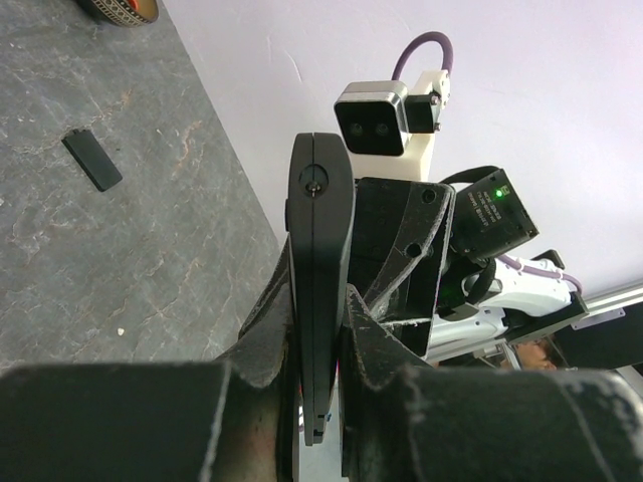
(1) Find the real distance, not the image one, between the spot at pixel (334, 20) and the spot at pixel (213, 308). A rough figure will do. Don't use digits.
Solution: five hundred forty-six millimetres
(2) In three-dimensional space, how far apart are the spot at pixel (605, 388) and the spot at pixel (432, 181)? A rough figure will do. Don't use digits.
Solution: seven hundred seventy-three millimetres
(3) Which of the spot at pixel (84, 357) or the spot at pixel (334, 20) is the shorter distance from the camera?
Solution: the spot at pixel (84, 357)
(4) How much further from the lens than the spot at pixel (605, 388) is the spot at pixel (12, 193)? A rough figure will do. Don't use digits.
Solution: two hundred fifty-eight millimetres
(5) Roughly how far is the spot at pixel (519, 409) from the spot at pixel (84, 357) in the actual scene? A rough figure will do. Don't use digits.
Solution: three hundred forty-two millimetres
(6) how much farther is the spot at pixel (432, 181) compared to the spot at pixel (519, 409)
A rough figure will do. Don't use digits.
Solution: seven hundred forty-one millimetres
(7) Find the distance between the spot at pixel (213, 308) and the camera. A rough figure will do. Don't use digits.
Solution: four hundred ninety millimetres
